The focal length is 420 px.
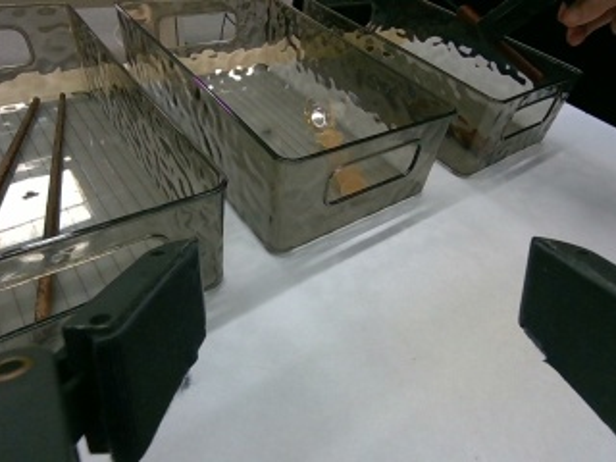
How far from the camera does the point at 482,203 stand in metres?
0.346

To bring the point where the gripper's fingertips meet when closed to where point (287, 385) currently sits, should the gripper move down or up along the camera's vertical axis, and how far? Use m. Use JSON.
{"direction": "down", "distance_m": 0.072}

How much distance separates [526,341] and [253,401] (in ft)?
0.550

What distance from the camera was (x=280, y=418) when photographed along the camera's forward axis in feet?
0.661

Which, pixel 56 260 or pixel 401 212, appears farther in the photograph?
pixel 401 212

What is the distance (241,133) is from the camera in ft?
0.818

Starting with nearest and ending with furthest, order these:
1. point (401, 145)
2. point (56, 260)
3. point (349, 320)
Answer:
point (56, 260) → point (349, 320) → point (401, 145)

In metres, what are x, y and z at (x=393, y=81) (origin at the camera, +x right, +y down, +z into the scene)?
(0.069, -0.120, 0.332)

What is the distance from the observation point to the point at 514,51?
0.434 m

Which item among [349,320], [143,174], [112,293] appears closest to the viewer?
[112,293]

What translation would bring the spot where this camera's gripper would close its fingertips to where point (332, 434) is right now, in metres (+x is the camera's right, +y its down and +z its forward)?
(-0.004, 0.090, 0.086)

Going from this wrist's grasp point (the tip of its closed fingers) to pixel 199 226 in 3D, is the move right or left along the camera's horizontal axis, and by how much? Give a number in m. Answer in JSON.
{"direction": "left", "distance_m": 0.069}

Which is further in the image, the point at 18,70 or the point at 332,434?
the point at 18,70

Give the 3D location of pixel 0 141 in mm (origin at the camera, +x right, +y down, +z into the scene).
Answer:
(-228, -67, 323)

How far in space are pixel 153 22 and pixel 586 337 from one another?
429 mm

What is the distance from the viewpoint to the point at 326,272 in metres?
0.272

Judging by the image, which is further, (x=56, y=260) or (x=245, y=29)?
(x=245, y=29)

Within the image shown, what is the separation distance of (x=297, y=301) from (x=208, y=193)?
9.0cm

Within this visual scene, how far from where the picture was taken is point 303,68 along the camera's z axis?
1.397 feet

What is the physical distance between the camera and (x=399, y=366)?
228 mm

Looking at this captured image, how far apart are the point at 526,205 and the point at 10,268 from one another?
358 millimetres

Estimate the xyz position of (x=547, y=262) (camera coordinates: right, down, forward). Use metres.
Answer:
(0.052, 0.007, 0.087)

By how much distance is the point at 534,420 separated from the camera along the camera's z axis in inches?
8.38

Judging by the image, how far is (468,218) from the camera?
0.329m

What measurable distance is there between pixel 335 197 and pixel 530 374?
0.172 m

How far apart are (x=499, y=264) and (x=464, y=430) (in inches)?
5.18

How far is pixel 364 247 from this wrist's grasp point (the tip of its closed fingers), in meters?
0.181
